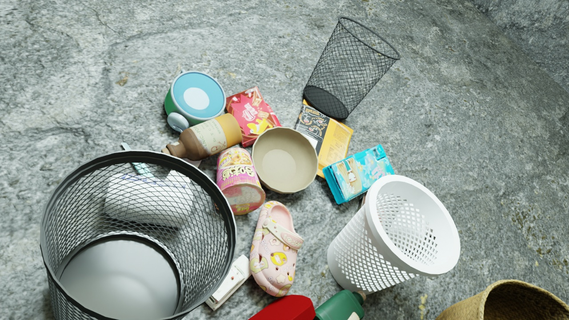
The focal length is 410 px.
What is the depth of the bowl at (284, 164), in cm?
89.5
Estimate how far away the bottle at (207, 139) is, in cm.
80.8
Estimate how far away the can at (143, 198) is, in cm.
70.3
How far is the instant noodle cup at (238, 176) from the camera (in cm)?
80.8
